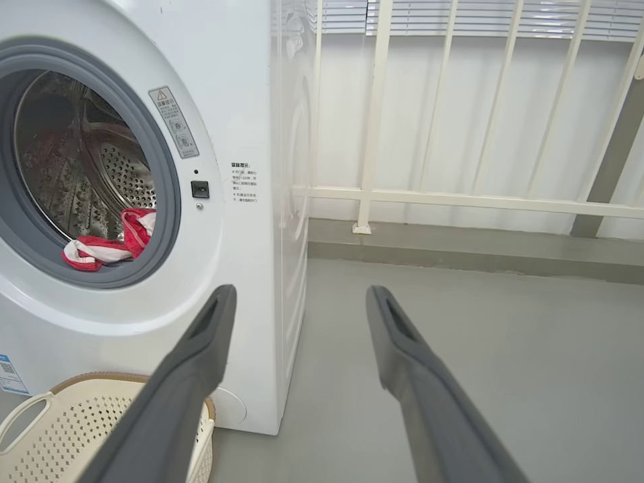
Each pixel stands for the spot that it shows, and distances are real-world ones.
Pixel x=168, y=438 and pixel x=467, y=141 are 1.53 m apart.
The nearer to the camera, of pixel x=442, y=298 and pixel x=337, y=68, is pixel x=442, y=298.
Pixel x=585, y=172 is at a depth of 1.35 m.
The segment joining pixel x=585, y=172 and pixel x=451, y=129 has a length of 0.54 m.
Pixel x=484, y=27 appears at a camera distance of 1.22 m.
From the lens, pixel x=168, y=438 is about 0.06 m away.
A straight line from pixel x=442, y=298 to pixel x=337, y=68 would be 0.97 m long.
